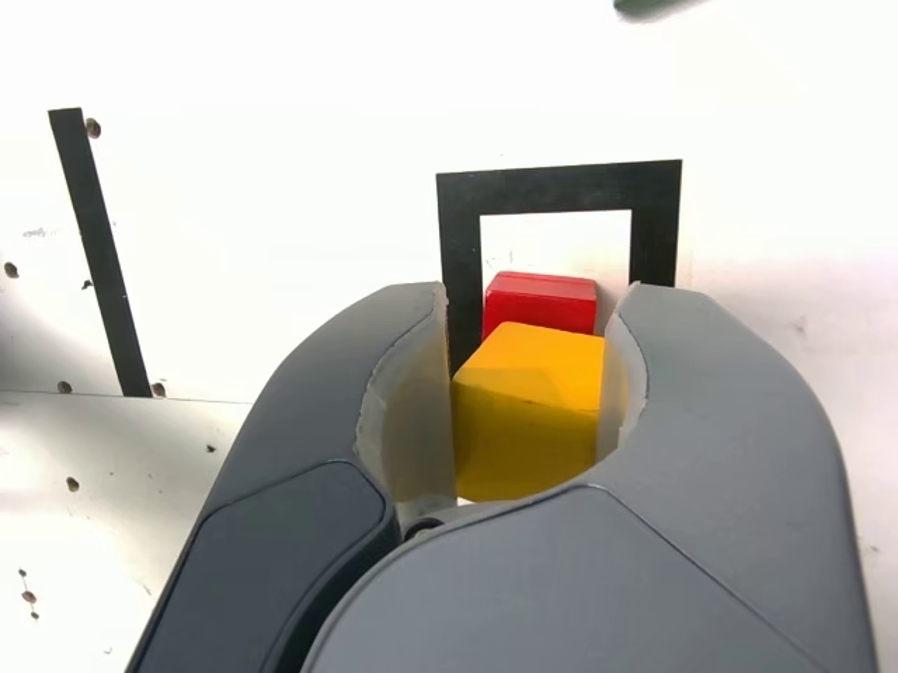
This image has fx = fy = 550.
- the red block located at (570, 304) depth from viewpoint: 196 millimeters
